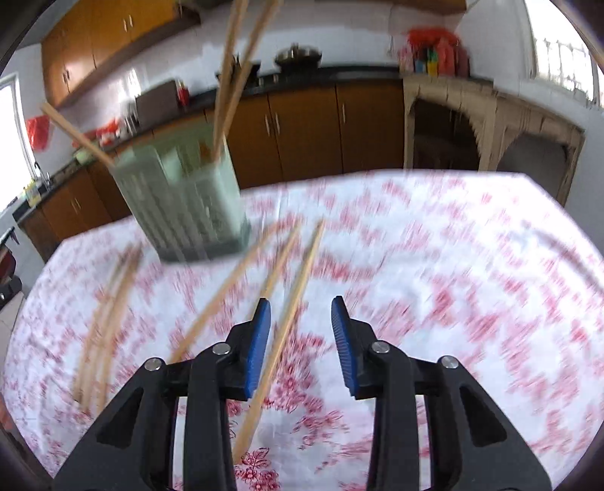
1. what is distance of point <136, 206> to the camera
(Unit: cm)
20.2 centimetres
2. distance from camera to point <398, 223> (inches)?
10.4 inches
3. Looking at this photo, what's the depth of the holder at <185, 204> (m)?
0.203 metres
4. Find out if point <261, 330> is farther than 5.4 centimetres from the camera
yes
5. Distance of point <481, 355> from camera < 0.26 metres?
yes
